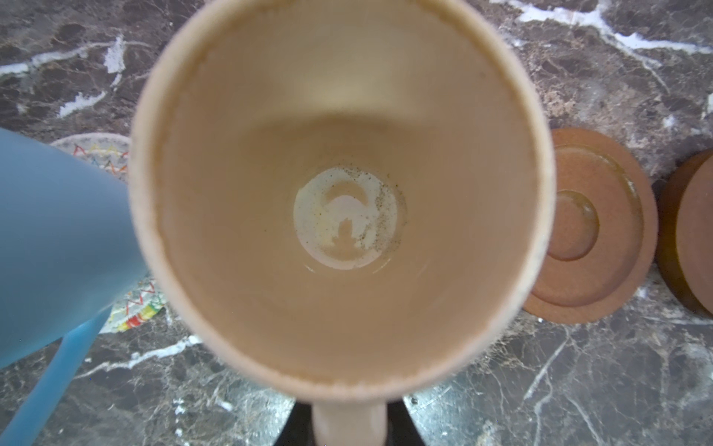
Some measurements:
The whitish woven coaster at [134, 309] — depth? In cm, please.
Approximately 14.1 centimeters.
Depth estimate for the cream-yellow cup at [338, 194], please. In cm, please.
About 13.5 centimeters.
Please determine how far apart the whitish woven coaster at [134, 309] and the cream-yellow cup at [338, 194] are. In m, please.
The distance is about 0.130 meters.
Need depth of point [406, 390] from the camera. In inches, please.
Looks like 1.8 inches.
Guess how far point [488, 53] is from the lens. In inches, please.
It's 2.1 inches away.
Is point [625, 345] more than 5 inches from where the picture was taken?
Yes
